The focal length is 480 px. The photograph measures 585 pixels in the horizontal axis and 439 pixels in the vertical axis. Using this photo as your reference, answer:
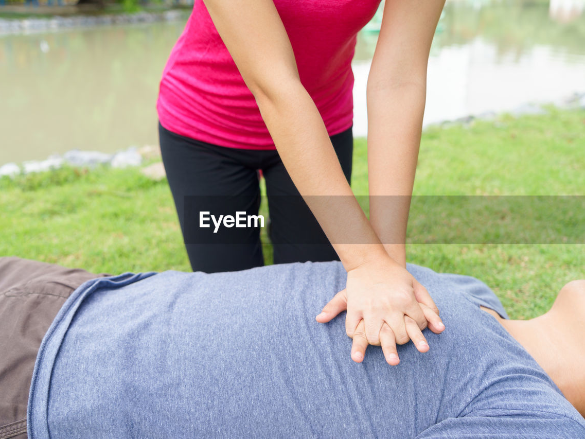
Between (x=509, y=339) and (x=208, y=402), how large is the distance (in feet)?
2.21

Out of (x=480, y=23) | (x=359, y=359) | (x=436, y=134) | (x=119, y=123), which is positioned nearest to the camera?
(x=359, y=359)

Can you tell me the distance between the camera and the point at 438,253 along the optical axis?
2236mm

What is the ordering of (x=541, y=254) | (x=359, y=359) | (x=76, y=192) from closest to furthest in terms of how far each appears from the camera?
(x=359, y=359), (x=541, y=254), (x=76, y=192)

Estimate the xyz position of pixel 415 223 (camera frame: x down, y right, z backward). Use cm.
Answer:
(2, 65, -252)

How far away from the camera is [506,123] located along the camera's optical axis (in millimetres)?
4284

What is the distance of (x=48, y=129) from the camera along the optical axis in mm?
4958

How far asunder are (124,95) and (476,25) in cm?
1209

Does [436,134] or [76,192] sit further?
[436,134]

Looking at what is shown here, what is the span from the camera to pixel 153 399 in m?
0.92

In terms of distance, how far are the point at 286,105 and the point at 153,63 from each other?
8609 millimetres

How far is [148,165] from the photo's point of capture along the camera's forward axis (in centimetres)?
343

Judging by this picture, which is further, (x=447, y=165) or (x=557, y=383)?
(x=447, y=165)

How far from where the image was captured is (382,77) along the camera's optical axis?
129 centimetres

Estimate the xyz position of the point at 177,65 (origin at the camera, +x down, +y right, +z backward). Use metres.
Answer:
(-0.50, -0.37, -1.53)

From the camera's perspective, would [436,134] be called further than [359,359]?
Yes

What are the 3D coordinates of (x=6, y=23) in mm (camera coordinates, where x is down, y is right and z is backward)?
(-5933, -8681, -14272)

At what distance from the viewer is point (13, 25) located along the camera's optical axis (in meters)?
14.4

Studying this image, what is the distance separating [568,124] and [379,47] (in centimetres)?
348

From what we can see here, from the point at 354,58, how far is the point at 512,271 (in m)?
6.77

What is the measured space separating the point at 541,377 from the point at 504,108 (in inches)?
196

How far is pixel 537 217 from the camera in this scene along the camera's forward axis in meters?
2.50

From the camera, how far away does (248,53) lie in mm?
1035
